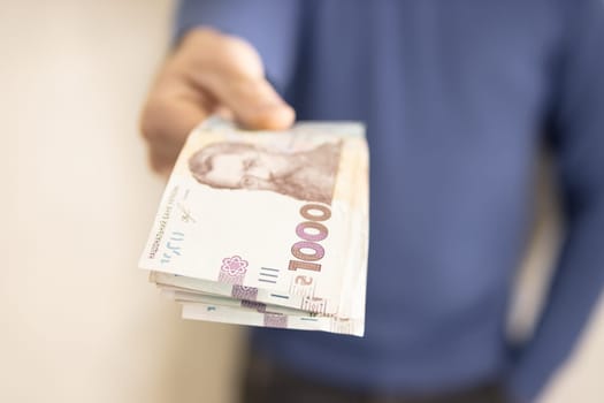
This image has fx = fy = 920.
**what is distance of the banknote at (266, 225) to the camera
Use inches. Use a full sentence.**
Relative to the camera, the banknote at (266, 225) sits at a depth of 12.5 inches.

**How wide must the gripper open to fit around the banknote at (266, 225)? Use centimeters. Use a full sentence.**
The width of the banknote at (266, 225) is 7.6 centimeters.

